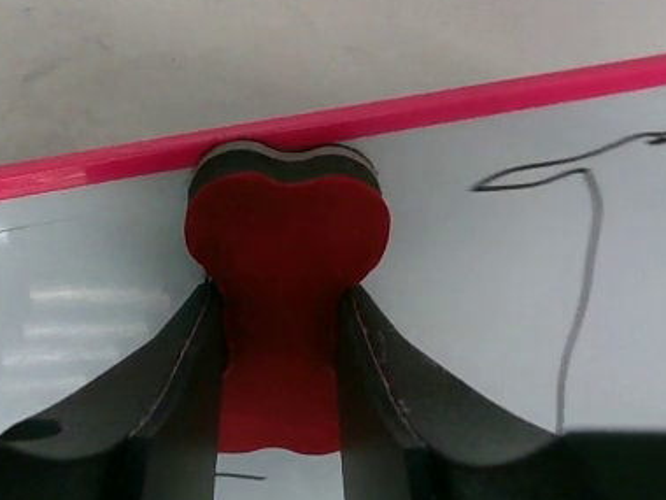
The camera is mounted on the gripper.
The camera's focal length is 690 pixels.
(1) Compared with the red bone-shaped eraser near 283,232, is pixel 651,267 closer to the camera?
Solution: Nope.
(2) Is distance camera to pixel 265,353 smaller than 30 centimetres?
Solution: Yep.
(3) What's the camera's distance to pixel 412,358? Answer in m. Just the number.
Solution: 0.103
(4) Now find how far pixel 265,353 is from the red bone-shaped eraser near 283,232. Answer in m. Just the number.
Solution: 0.027
